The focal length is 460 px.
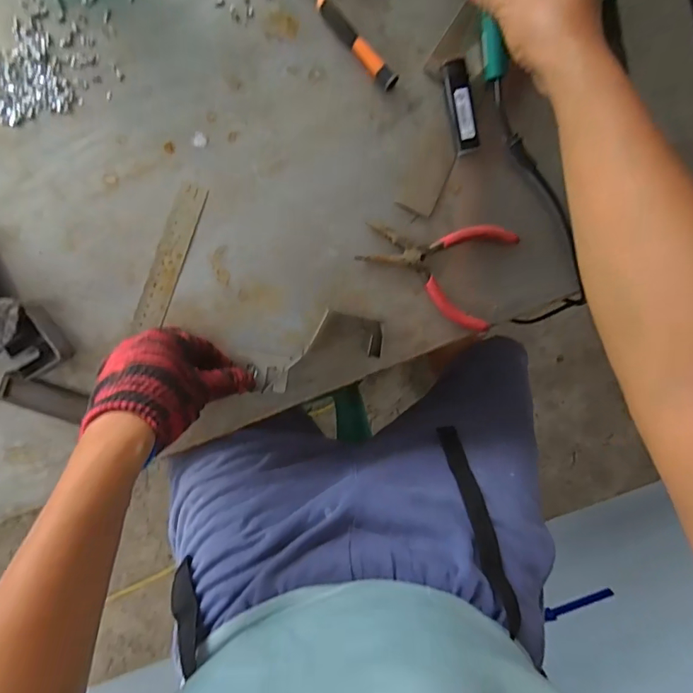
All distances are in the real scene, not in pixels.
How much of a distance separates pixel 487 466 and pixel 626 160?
0.35m

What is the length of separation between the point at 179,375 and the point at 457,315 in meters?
0.26

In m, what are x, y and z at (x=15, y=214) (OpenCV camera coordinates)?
(-0.299, -0.119, 0.416)

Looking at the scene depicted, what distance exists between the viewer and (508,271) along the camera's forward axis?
0.46m

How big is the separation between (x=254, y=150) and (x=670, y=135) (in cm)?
41.4

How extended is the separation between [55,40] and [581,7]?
422mm

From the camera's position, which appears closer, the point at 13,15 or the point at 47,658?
the point at 47,658

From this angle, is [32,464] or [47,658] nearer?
[47,658]

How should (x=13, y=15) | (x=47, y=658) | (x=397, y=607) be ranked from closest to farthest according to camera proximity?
(x=47, y=658), (x=397, y=607), (x=13, y=15)

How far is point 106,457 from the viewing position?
30.6cm

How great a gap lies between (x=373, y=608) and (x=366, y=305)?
0.858 ft

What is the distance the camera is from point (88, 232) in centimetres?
42.1

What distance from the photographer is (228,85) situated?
1.365ft

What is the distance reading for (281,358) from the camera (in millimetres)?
454

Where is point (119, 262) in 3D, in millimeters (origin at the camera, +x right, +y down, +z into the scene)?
(-211, -78, 427)

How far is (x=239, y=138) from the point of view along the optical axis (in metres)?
0.42

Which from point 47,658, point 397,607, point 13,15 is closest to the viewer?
point 47,658

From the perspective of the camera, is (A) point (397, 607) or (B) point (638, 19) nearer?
(A) point (397, 607)

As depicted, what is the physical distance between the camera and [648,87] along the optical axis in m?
0.45

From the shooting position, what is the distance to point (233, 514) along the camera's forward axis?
437mm

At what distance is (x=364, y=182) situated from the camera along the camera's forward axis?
0.43 metres

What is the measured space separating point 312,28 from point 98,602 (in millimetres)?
488

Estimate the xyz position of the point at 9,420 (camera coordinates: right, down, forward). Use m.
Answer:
(-0.317, 0.070, 0.433)
